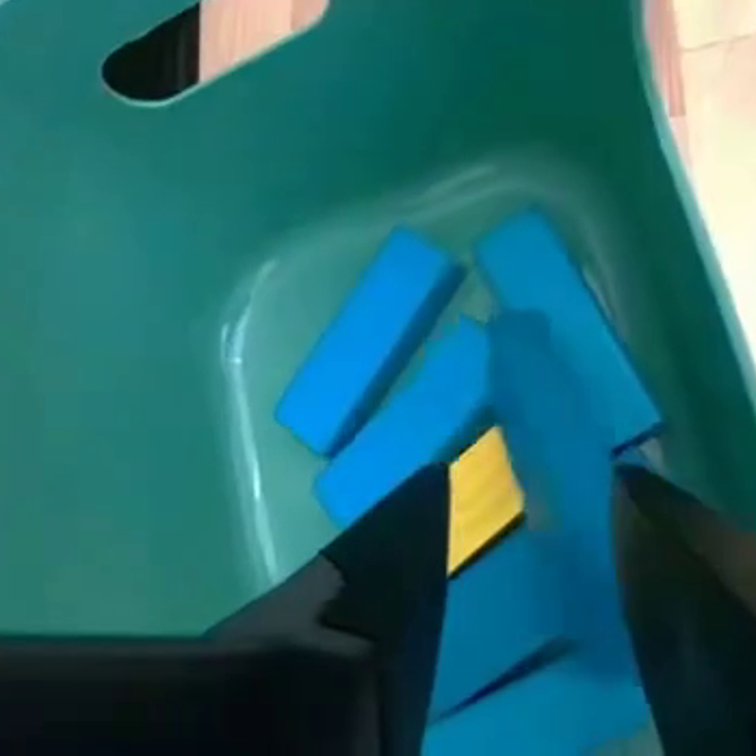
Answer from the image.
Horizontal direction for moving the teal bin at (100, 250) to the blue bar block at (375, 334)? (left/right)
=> Right
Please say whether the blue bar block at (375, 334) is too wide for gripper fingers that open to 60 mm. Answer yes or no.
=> No
